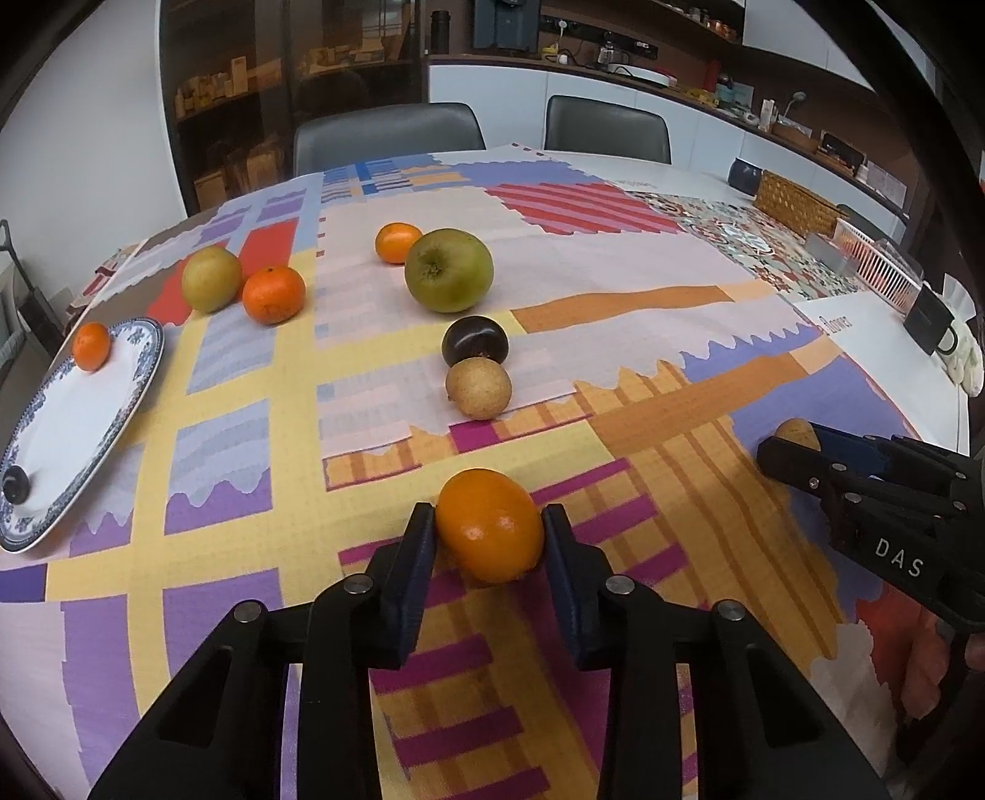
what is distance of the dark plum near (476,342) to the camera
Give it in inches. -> ~6.4 in
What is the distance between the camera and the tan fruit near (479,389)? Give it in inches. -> ~5.8 in
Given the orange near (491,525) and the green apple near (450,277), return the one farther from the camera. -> the green apple
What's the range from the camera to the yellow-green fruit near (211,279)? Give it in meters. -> ~0.197 m
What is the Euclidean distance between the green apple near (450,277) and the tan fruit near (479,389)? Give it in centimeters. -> ~7.2 cm
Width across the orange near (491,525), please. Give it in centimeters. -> ~3.0 cm
